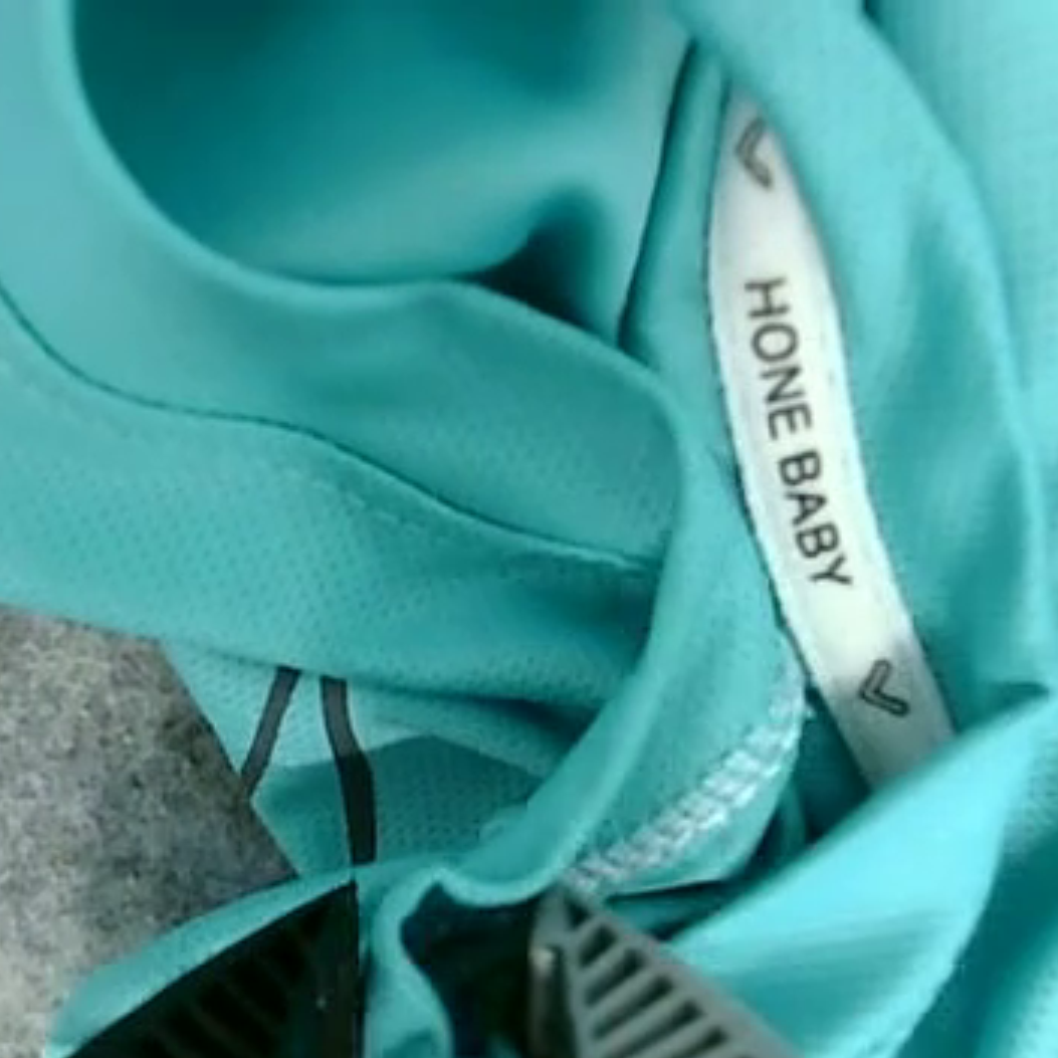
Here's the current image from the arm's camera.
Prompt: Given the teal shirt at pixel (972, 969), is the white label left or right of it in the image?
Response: left

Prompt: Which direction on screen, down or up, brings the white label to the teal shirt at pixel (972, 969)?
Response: down

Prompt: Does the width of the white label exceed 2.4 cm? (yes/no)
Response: no

